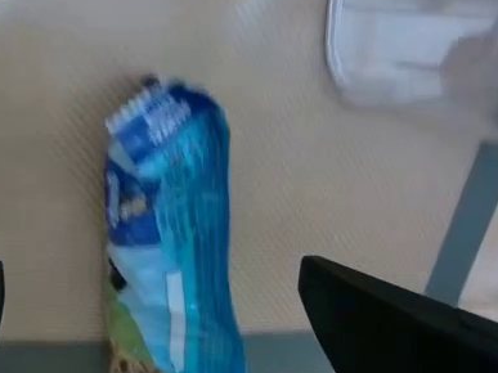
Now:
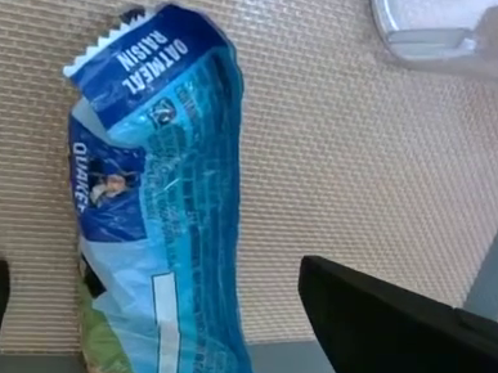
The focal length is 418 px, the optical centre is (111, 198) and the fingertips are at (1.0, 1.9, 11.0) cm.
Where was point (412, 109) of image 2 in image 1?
[364, 142]
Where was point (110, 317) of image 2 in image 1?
[131, 307]
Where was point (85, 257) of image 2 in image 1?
[112, 260]
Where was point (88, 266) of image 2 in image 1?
[113, 267]
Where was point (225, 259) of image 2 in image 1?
[220, 261]
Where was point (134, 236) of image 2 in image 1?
[152, 244]
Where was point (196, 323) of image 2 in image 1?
[199, 313]
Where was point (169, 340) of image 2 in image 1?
[177, 326]
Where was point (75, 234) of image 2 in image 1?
[99, 241]
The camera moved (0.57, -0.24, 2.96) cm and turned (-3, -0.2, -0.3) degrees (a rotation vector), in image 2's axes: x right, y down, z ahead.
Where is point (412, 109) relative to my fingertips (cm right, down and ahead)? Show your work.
In image 1: (364, 142)
Lens distortion: small
Without the rotation = (364, 142) rotated by (3, 0.2, 0.3) degrees = (368, 121)
Disparity in x = 368 − 412 = -44 px
Pixels from centre = 368 − 111 = 257 px
Depth = (focal length × move right − pixels from centre × move ahead) / disparity = (418 × 0.57 − 257 × 2.96) / (-44) = (238.26 − 760.72) / (-44) = -522.46 / (-44) = 11.9 cm
Right of the camera = (x − centre x) × depth / focal length = (412 − 111) × 11.9 / 418 = 8.6 cm
Down from the camera = (y − centre y) × depth / focal length = (109 − 198) × 11.9 / 418 = -2.5 cm
From the fingertips = (right, down, depth) − fingertips = (8.6, -2.5, 11.9) − (1.0, 1.9, 11.0) = (7.6, -4.4, 0.9) cm
Between the fingers? no
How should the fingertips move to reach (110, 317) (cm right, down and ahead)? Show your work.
In image 1: (131, 307)
Lens distortion: small
Without the rotation = (131, 307) rotated by (3, 0.2, 0.3) degrees = (132, 284)
Disparity in y = 284 − 317 = -33 px
Pixels from centre = 284 − 198 = 86 px
Depth = (focal length × move down − pixels from centre × move ahead) / disparity = (418 × (-0.24) − 86 × 2.96) / (-33) = (-100.32 − 254.56) / (-33) = -354.88 / (-33) = 10.8 cm
Right of the camera = (x − centre x) × depth / focal length = (110 − 111) × 10.8 / 418 = 0.0 cm
Down from the camera = (y − centre y) × depth / focal length = (317 − 198) × 10.8 / 418 = 3.1 cm
From the fingertips = (right, down, depth) − fingertips = (0.0, 3.1, 10.8) − (1.0, 1.9, 11.0) = (-1.0, 1.2, -0.2) cm
Between the fingers? maybe
